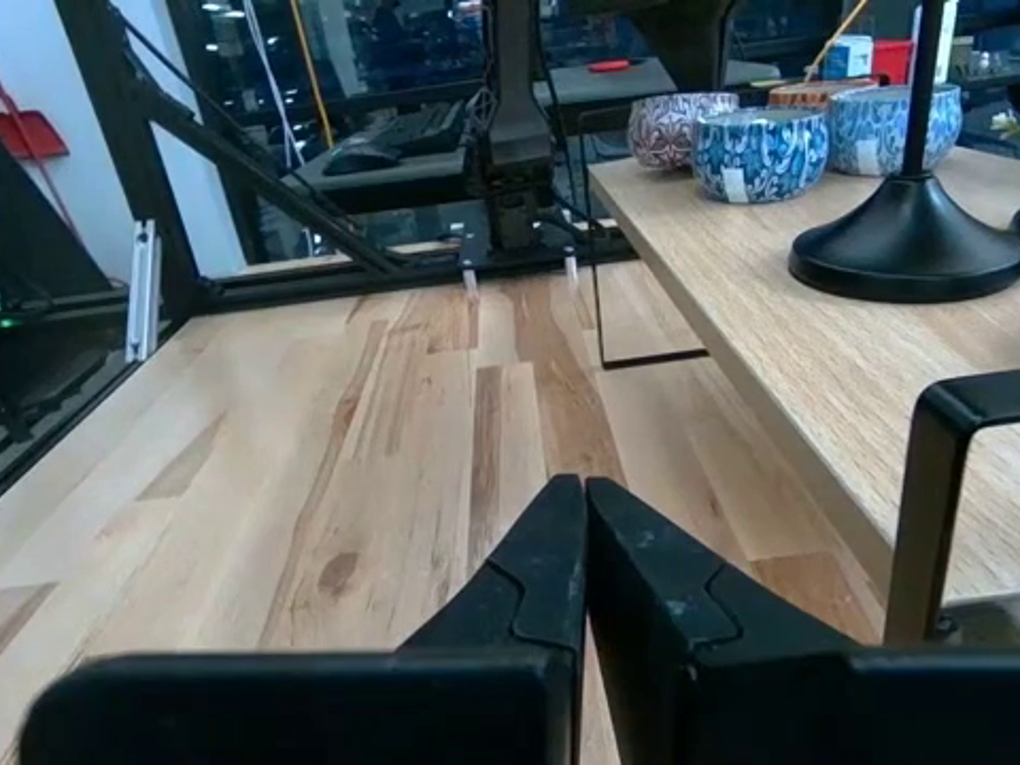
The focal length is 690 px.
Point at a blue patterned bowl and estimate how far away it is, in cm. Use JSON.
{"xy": [761, 147], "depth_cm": 31.1}
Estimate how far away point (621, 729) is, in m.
0.081
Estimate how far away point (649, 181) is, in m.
0.391
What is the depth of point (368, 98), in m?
3.525
